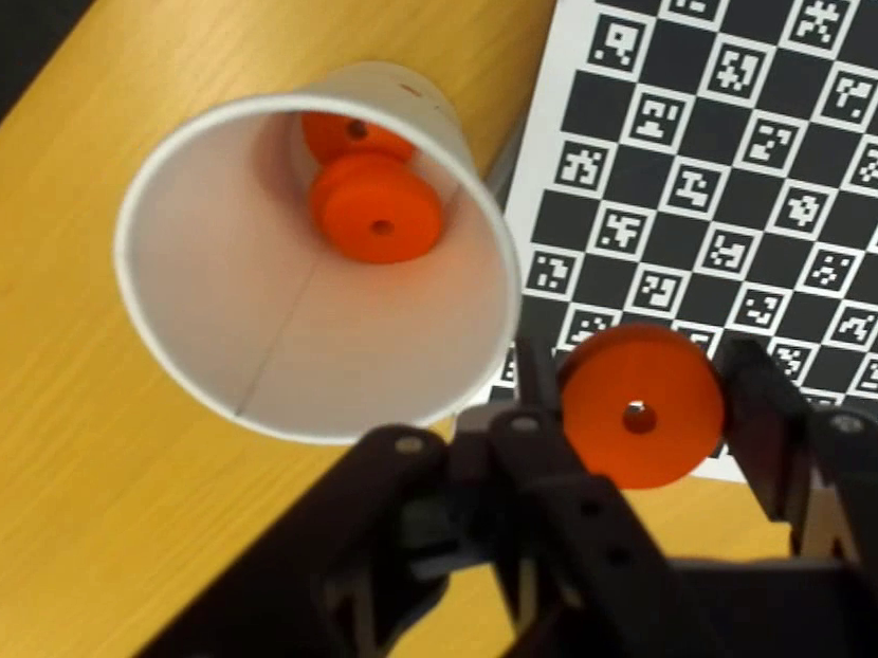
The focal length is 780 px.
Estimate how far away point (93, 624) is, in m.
0.382
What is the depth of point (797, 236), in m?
0.273
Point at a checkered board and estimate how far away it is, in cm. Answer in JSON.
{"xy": [851, 69], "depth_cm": 24.6}
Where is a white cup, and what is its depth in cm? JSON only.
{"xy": [324, 344], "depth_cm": 22.0}
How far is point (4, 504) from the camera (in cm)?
34.6
